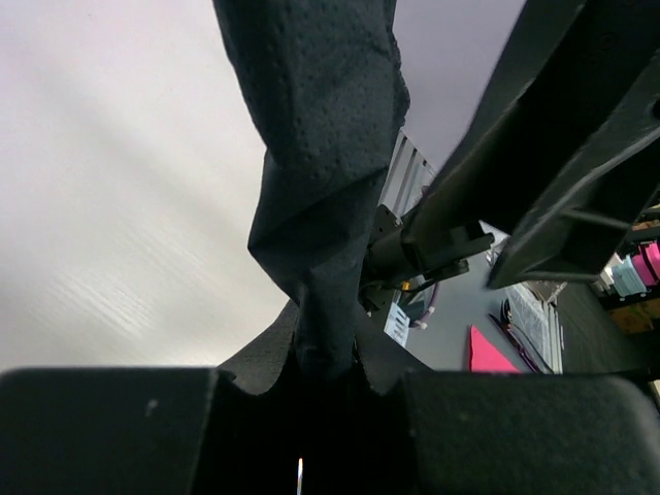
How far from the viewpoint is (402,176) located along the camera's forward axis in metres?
0.68

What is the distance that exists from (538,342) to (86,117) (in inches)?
33.20

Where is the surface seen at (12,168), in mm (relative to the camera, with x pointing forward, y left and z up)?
(289, 229, 58)

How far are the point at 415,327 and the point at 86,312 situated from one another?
0.40 metres

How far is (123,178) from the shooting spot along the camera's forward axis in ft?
1.12

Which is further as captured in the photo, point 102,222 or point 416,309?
point 416,309

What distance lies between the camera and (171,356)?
1.047ft

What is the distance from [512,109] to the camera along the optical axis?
5.83 inches

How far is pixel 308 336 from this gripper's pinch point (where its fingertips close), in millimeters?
71

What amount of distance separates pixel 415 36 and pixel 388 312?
42.1 centimetres

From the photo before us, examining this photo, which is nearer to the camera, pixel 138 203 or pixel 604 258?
pixel 604 258

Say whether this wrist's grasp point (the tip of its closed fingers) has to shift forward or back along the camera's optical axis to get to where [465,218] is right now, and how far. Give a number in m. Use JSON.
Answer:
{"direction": "forward", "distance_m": 0.022}

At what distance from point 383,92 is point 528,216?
0.08 metres

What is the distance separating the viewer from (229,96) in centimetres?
46.6

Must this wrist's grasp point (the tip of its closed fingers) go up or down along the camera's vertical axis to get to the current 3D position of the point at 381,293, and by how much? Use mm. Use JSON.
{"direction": "down", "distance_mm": 37}

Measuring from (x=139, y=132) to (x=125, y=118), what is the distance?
1.7 cm

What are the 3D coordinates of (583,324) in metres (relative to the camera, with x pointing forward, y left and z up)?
(3.997, -2.513, -0.743)

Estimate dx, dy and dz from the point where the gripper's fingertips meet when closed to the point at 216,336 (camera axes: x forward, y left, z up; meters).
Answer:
(0.202, 0.096, -0.057)

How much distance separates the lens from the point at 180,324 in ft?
1.09

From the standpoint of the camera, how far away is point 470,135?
14.2 cm

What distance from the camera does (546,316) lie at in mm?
900

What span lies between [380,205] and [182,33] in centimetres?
32.6

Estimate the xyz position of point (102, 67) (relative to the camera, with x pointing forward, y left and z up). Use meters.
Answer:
(0.367, 0.210, 0.167)

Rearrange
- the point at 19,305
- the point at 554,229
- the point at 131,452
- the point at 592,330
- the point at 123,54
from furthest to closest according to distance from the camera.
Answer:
the point at 592,330, the point at 123,54, the point at 19,305, the point at 554,229, the point at 131,452

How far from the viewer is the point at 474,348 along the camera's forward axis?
2.052 ft

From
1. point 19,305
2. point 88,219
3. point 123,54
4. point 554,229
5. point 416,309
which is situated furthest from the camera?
point 416,309

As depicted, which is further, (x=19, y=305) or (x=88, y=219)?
(x=88, y=219)
